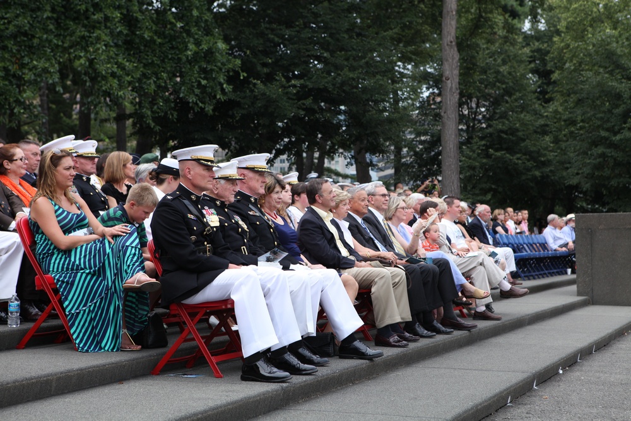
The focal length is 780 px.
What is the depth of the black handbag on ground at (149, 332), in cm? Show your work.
Edge pixels: (152, 311), (152, 348)
Physical size ≈ 27.9 cm
Apparent size = 348 - 311 = 37 px
Depth = focal length · physical size / apparent size = 780 · 27.9 / 37 = 588.2 cm
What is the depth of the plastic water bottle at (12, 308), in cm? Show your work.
Edge pixels: (13, 295), (13, 327)
Physical size ≈ 24.4 cm
Apparent size = 327 - 295 = 32 px
Depth = focal length · physical size / apparent size = 780 · 24.4 / 32 = 594.8 cm
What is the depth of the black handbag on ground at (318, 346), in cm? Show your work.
Edge pixels: (303, 339), (335, 339)
Physical size ≈ 27.2 cm
Apparent size = 335 - 303 = 32 px
Depth = focal length · physical size / apparent size = 780 · 27.2 / 32 = 663.0 cm
